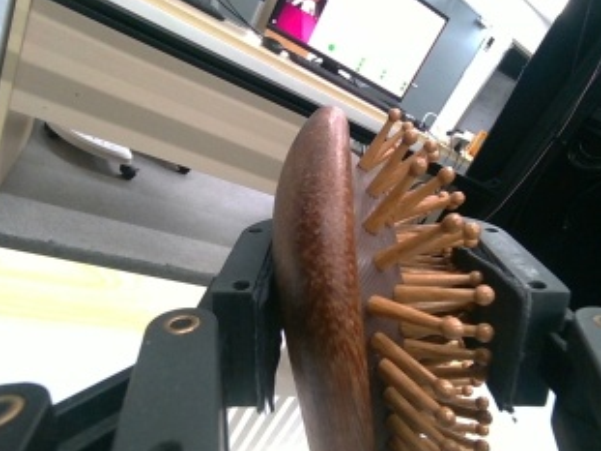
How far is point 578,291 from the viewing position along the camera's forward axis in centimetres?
124.2

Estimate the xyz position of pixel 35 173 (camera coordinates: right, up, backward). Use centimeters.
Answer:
(-91.4, 18.1, -150.2)

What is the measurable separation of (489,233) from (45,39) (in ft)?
4.115

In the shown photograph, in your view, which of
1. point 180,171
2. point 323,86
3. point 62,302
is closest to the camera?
point 62,302

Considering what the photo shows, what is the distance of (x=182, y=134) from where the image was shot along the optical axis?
50.62 inches

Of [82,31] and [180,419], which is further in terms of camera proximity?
[82,31]

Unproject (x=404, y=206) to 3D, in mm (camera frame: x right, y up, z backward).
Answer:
(25, 5, -99)

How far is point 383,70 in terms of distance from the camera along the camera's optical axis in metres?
1.663

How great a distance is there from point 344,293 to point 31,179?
166.9 centimetres

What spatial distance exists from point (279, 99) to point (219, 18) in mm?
575

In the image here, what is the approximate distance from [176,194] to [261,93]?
1.049 meters

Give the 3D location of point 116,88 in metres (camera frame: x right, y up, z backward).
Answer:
(-0.494, 0.372, -1.164)

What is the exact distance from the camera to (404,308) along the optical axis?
3.24 inches

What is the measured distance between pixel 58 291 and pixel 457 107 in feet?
17.715

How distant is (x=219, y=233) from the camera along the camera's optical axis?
176.2 cm

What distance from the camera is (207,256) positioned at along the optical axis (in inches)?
62.23

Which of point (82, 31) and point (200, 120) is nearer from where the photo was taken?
point (82, 31)

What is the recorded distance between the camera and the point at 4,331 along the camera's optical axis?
246 millimetres

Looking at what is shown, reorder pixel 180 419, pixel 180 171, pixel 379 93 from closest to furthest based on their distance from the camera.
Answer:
pixel 180 419, pixel 379 93, pixel 180 171

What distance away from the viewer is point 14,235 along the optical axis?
3.969ft

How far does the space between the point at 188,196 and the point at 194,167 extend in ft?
1.877

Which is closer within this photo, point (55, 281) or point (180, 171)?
point (55, 281)

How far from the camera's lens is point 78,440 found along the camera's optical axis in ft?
0.206
